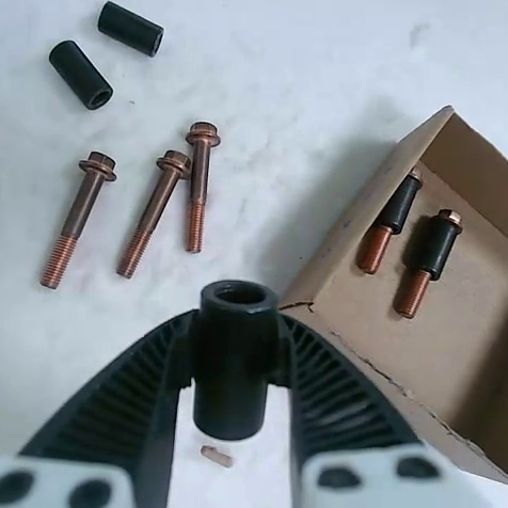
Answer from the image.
Depth reading at the held sleeve at pixel (237, 364)?
Answer:
4.6in
What is the true length of the held sleeve at pixel (237, 364), not its size in pixels?
Answer:
1.6in
